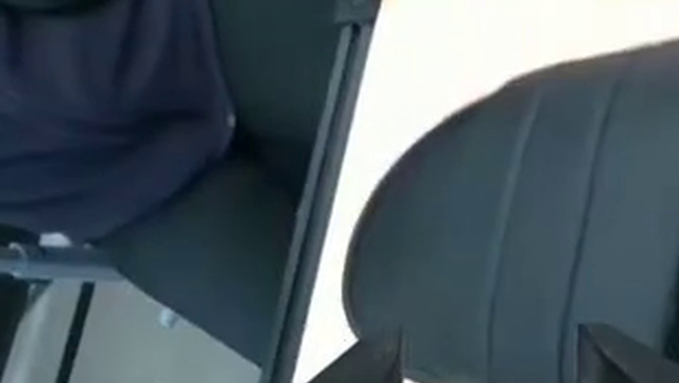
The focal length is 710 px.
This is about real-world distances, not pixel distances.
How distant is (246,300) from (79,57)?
11.04 inches

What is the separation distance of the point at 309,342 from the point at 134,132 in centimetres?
51.7

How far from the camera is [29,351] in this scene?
6.709 feet

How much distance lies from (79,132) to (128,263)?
0.18m

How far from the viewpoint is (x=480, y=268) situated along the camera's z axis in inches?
6.80

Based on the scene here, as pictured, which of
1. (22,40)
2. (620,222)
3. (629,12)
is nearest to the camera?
(620,222)

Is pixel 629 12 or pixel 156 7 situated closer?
pixel 629 12

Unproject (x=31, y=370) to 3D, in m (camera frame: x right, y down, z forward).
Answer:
(-0.853, 0.506, 2.047)

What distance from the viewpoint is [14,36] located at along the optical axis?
67.1 centimetres

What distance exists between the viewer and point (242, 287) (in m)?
0.74

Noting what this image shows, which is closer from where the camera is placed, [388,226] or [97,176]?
[388,226]

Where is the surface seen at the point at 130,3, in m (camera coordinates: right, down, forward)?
(-0.200, -0.181, 0.722)

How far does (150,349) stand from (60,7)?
1.23 m

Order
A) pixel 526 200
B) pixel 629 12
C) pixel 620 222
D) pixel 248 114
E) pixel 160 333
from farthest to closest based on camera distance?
pixel 160 333 → pixel 248 114 → pixel 629 12 → pixel 526 200 → pixel 620 222

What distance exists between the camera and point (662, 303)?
0.420 ft

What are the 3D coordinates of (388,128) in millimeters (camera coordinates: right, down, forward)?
(20, -24, 276)

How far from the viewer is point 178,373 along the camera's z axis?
1648 millimetres

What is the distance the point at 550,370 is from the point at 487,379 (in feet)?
0.08

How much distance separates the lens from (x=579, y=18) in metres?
0.23

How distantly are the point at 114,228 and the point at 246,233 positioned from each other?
0.16 m

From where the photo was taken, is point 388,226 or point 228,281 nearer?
point 388,226

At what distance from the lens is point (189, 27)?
754mm

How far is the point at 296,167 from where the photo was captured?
2.565 feet
